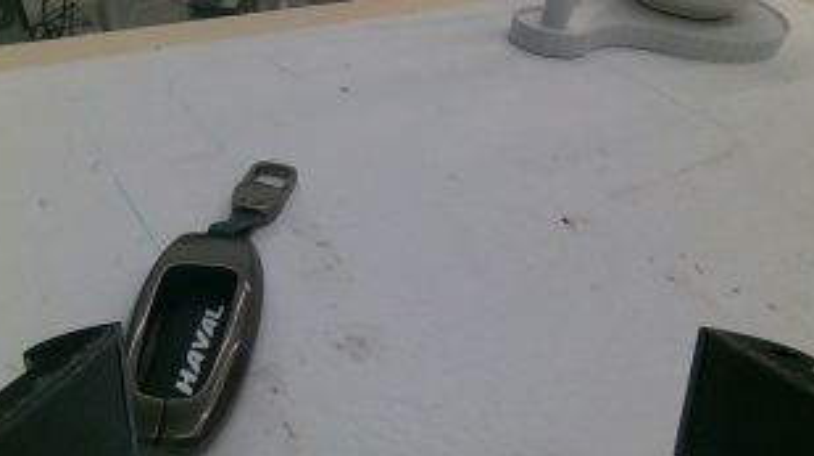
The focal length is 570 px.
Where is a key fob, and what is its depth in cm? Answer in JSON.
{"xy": [198, 309], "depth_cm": 18.8}
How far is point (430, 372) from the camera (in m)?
0.189
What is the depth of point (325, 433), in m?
0.169
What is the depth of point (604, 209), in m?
0.270
